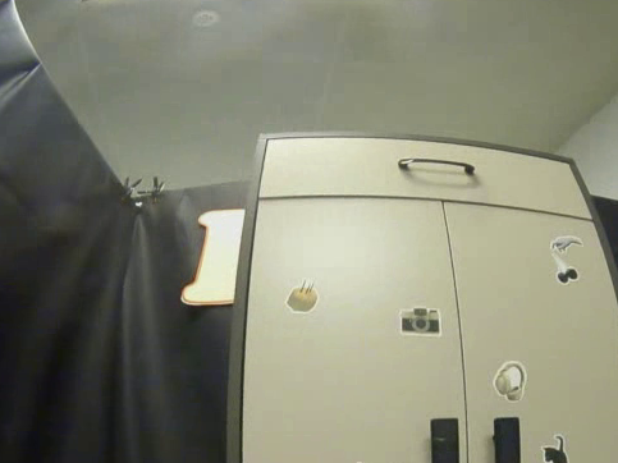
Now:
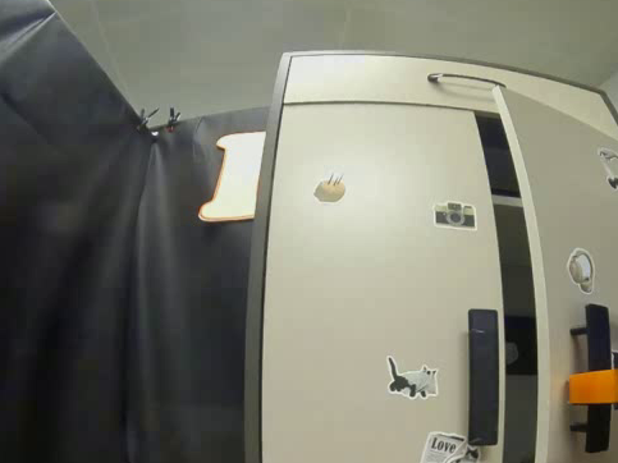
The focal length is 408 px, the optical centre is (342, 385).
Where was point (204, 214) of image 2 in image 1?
[186, 297]
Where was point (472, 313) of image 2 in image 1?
[435, 422]
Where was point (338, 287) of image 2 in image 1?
[310, 395]
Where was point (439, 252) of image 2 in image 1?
[405, 361]
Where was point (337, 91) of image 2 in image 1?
[311, 183]
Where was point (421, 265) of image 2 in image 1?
[388, 374]
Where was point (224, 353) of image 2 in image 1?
[206, 434]
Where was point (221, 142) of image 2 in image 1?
[203, 219]
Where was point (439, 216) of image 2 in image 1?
[405, 323]
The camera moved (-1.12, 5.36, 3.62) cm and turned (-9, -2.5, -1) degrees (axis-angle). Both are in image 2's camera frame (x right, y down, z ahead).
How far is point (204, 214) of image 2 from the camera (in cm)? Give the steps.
Match in image 1: (186, 297)
Lens distortion: too large to triangulate
Depth by eye ≈ 78.9 cm
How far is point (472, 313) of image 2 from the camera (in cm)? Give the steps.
Match in image 1: (435, 422)
Lens distortion: too large to triangulate
Depth by eye ≈ 35.6 cm
